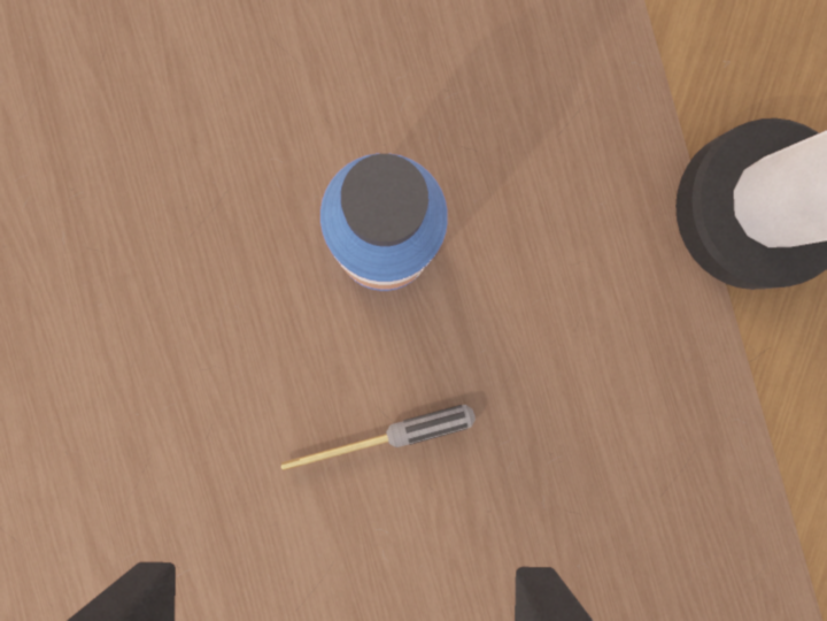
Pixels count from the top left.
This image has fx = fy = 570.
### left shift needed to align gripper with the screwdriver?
No

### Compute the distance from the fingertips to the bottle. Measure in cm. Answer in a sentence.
Right now, the bottle is 12.1 cm from the gripper tips.

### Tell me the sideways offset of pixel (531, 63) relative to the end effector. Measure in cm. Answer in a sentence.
Measured left/right from the fingertips, pixel (531, 63) sits 8.1 cm to the right.

